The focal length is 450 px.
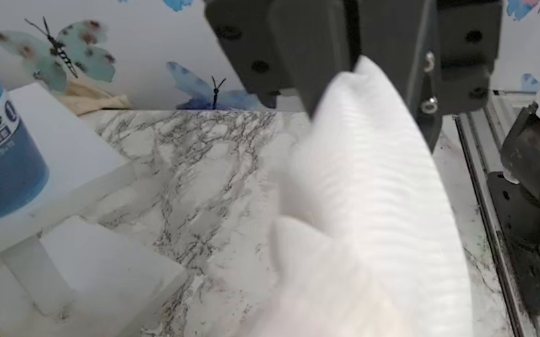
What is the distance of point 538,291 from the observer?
0.395m

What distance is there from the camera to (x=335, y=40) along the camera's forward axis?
0.130 meters

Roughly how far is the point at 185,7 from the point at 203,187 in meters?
0.243

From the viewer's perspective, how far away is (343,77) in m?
0.100

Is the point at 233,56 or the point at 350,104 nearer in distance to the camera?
the point at 350,104

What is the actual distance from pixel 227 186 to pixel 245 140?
87mm

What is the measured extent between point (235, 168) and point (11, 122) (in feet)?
0.962

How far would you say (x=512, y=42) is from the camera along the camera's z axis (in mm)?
630

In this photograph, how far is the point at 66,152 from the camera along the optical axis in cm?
39.3

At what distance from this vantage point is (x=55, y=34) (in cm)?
73.9

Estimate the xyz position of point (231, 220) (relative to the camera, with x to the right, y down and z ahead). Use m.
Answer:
(-0.036, 0.056, 0.546)

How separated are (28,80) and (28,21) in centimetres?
9.0

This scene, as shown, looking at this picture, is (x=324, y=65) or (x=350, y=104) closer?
(x=350, y=104)

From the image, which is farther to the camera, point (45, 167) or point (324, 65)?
point (45, 167)

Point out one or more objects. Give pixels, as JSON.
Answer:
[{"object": "pink-edged cloth", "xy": [374, 320]}]

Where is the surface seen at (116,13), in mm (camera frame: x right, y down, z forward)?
(-187, -193, 705)

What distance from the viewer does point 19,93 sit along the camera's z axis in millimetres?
456

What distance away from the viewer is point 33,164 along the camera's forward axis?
35.9 cm
